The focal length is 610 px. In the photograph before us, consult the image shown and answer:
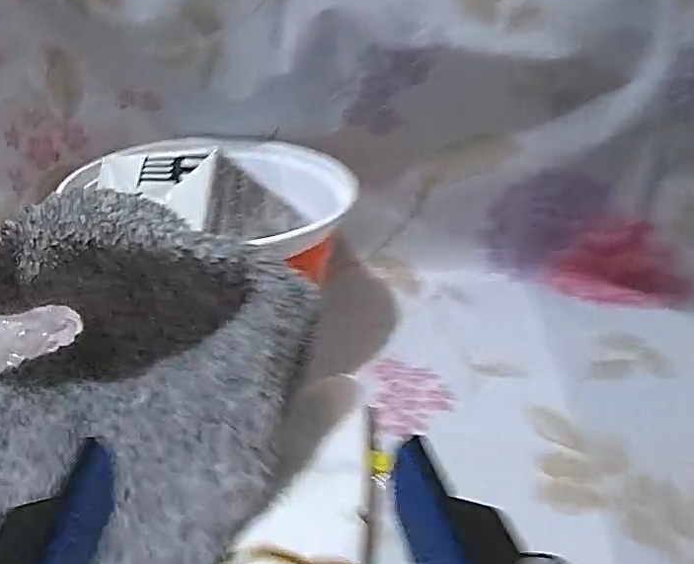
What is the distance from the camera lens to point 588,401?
0.270 meters

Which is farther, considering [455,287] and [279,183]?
[455,287]

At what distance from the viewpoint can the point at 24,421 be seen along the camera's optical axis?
21.3cm

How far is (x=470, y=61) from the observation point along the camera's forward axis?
0.308 metres

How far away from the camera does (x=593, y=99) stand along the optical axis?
0.311 meters

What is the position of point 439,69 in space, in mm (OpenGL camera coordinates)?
(52, 113, -313)

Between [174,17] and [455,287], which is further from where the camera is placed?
[455,287]

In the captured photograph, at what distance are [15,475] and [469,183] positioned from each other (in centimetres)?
28.1

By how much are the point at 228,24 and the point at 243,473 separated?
0.761ft

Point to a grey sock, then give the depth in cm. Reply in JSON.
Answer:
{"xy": [126, 378], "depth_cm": 23.2}

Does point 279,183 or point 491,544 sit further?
point 279,183

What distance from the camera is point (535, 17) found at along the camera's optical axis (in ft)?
0.967

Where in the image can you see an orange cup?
(304, 220)

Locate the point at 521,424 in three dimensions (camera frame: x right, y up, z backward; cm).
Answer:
(8.0, -6.2, -26.1)

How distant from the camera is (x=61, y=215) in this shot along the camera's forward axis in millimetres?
207

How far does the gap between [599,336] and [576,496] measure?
11.3cm

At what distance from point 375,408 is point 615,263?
0.196 meters

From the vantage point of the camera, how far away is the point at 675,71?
29.4 centimetres

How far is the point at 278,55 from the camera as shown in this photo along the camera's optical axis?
312 mm
